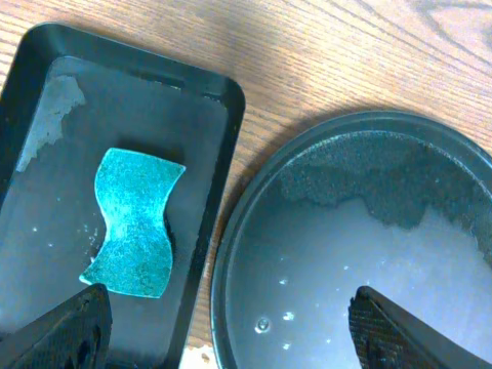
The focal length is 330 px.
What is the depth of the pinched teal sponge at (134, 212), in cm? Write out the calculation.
True size ≈ 11.4 cm
Edge pixels: (122, 294), (144, 154)
Size in the image = √((144 - 122)² + (294 - 154)²) = 142 px
Depth = focal length × true size / size in the image = 330 × 11.4 / 142 = 26.5 cm
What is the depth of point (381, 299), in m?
0.084
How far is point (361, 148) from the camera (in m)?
0.347
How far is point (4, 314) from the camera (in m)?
0.276
